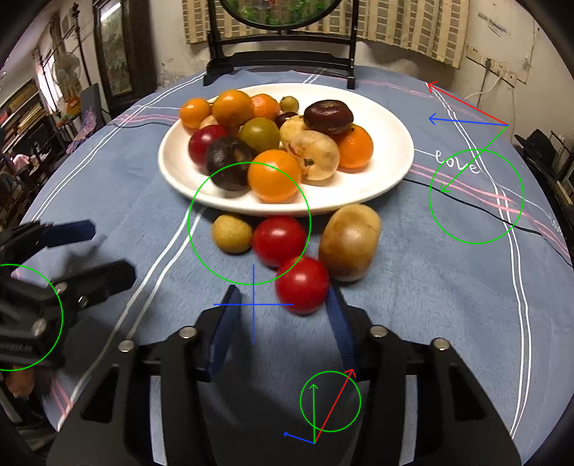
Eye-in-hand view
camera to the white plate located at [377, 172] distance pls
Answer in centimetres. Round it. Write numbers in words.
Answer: eighteen centimetres
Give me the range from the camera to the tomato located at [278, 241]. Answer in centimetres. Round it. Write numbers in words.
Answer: twelve centimetres
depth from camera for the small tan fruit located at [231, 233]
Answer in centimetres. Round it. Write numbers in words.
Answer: thirteen centimetres
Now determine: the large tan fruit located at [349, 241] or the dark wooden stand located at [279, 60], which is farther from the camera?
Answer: the dark wooden stand
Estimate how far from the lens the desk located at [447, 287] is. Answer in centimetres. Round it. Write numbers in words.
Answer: twelve centimetres
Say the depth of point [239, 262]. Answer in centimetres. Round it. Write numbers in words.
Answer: fourteen centimetres
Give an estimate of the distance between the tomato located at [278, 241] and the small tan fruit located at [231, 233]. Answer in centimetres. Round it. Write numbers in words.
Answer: three centimetres
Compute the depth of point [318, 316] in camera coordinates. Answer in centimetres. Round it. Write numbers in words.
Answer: twelve centimetres
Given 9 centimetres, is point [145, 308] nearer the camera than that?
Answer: nope
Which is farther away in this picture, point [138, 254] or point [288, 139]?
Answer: point [288, 139]
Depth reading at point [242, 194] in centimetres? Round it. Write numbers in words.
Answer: seventeen centimetres
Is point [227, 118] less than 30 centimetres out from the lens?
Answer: yep
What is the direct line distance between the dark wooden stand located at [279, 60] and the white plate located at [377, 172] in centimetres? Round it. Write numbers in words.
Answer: forty-four centimetres
